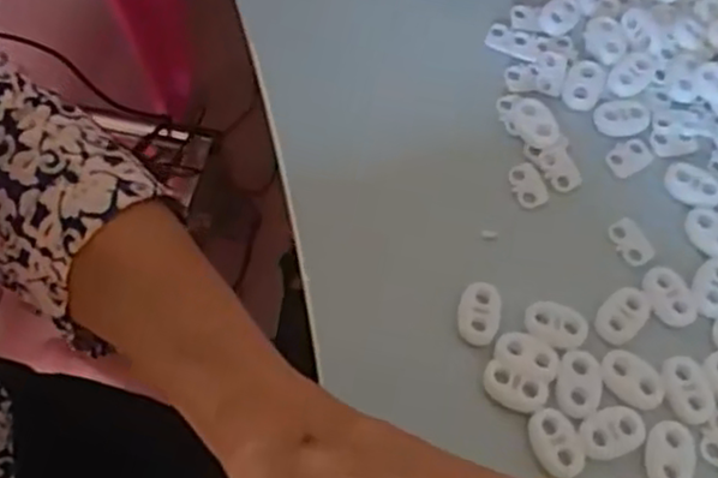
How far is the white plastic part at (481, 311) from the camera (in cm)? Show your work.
Endpoints: (478, 281), (478, 348)
True span ~ 2.3 cm
Span in pixels = 348 - 281 = 67 px
Focal length ~ 810 px
Distance from the camera = focal length * true span / span in pixels = 810 * 2.3 / 67 = 27.8 cm
